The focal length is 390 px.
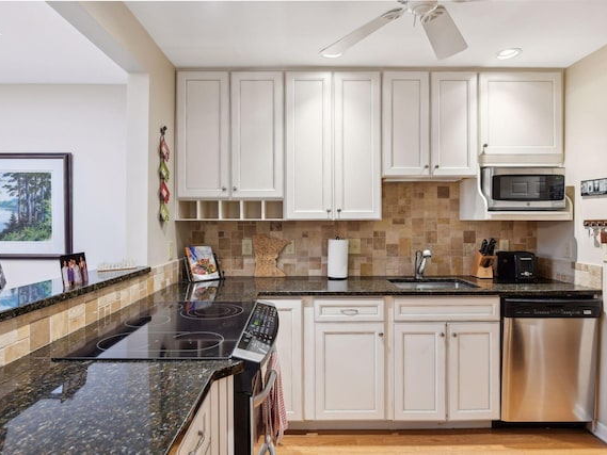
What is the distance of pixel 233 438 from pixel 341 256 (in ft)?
5.42

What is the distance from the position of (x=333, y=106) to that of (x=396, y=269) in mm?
1277

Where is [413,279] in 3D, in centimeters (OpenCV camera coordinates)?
(79, 38, 286)

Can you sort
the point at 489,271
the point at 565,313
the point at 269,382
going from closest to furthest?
the point at 269,382 < the point at 565,313 < the point at 489,271

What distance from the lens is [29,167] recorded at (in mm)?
3017

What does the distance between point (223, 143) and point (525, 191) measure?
200cm

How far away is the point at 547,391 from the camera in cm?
234

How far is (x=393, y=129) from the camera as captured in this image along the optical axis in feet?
8.63

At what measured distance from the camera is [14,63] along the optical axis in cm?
267

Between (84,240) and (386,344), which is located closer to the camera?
(386,344)

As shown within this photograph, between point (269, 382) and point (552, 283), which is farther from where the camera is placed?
point (552, 283)

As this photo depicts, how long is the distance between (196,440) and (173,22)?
198cm

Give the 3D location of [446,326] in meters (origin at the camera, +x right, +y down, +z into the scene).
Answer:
(0.85, 0.59, 2.36)

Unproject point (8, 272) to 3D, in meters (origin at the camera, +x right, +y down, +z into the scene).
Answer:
(-2.26, 0.34, 3.00)

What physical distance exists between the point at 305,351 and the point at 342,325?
0.27 meters

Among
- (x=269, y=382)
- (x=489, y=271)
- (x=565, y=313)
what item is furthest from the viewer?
(x=489, y=271)

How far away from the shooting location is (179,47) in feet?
7.65

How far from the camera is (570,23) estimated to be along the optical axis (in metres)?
2.06

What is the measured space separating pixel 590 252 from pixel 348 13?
2015 mm

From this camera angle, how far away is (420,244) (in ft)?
9.75

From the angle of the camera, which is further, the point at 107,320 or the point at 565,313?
the point at 565,313

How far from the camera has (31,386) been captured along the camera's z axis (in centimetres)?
99

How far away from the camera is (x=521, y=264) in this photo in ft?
8.68
